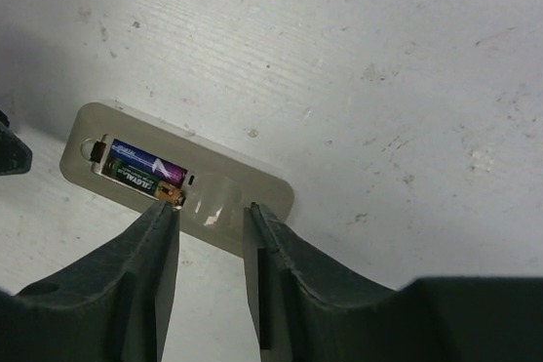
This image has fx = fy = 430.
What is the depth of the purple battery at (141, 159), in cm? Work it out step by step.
Real size ≈ 4.4 cm
Opposite edges: (111, 145), (183, 179)
Size in the image = √((183 - 111)² + (179 - 145)²) = 80 px
Depth = focal length · real size / size in the image = 430 · 4.4 / 80 = 23.7 cm
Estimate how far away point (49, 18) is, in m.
0.257
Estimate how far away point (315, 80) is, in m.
0.240
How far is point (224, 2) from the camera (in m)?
0.243
